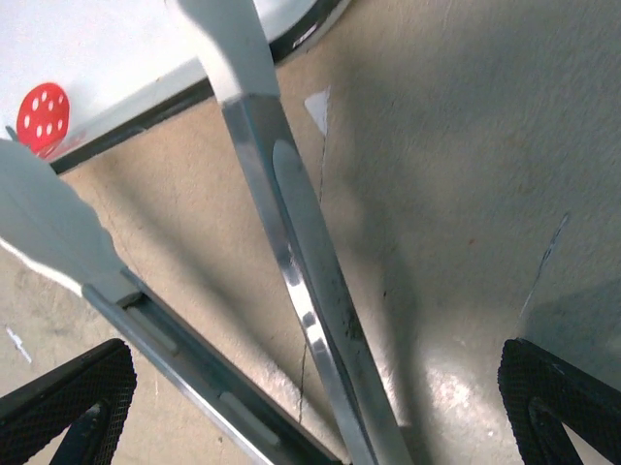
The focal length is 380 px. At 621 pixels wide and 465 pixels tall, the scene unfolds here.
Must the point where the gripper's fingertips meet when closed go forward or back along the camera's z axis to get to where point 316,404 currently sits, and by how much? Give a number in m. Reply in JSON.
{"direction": "forward", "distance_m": 0.035}

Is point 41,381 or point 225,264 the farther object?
point 225,264

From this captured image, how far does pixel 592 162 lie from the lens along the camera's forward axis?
0.088m

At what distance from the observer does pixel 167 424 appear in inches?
6.73

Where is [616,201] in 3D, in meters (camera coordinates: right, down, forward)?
(0.070, -0.007, 0.086)

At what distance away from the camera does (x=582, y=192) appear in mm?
89

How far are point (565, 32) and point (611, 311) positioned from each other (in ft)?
0.218

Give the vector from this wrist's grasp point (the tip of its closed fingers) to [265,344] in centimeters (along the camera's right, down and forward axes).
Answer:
(-1.8, 0.9, 4.4)

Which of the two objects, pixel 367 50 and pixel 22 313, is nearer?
pixel 367 50

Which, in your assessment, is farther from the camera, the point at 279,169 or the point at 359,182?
the point at 359,182

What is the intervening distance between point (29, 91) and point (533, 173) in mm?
232

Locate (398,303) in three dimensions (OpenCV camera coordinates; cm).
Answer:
(2.6, 2.2, 11.4)

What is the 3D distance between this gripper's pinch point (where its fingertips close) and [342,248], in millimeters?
38

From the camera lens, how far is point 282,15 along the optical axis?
118 millimetres

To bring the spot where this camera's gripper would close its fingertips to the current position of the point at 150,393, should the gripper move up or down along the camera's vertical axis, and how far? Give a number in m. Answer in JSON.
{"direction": "down", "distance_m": 0.043}

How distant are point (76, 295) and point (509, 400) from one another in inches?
7.92

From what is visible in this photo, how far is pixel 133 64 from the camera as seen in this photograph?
0.508 feet

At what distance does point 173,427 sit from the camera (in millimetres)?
169

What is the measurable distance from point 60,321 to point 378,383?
19.1cm

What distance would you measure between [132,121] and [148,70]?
25 millimetres

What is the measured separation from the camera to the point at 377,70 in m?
0.110

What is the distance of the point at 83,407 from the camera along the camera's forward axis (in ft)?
0.252

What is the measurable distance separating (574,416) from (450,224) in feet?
0.169

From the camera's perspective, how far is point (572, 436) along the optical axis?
0.094 m

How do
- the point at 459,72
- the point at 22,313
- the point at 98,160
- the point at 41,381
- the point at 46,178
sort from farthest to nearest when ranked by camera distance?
the point at 22,313
the point at 98,160
the point at 46,178
the point at 459,72
the point at 41,381

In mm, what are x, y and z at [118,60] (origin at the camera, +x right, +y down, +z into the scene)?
(-81, -72, 159)

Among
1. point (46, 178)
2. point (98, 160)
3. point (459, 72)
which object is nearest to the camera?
point (459, 72)
